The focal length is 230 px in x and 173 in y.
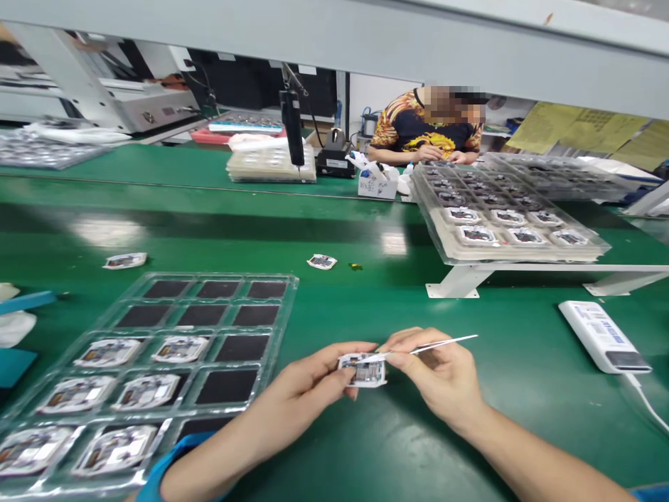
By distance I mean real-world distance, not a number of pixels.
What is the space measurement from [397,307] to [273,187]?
618 millimetres

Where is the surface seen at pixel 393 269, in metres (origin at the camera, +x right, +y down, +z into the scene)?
(0.121, 0.050, 0.442)

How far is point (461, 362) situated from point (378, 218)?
24.00 inches

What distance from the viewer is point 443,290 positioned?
381 millimetres

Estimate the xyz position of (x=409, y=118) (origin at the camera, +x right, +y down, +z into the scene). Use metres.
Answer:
(0.315, -0.737, 0.905)

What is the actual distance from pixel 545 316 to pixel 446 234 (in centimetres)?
30.9

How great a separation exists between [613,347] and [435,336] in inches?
13.83

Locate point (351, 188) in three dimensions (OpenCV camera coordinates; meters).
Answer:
(0.059, -0.263, 0.727)

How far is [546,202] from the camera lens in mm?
326

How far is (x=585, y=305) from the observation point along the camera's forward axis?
310 millimetres

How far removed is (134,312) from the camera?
1.328 ft

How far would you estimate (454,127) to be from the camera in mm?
904

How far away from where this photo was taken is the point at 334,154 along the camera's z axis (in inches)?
28.49

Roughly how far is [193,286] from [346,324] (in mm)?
266

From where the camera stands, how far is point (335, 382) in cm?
20.3

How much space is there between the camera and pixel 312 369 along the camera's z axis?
0.214 meters

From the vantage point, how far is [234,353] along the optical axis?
1.124 ft

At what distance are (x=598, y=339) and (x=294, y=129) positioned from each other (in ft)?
2.707
